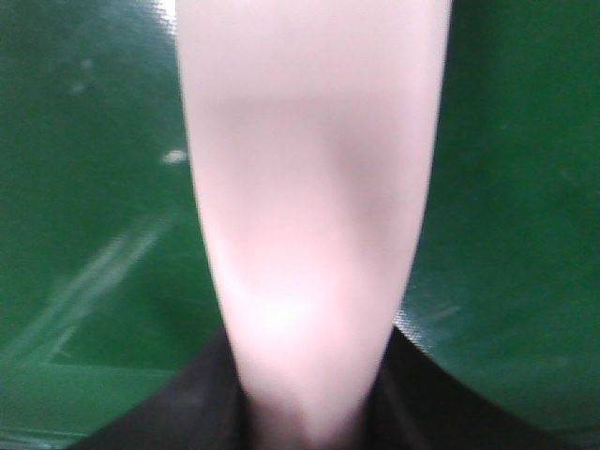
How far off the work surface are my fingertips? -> 3.0 centimeters
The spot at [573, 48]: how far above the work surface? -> 0.0 centimeters
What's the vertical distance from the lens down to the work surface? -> 13.0 centimeters
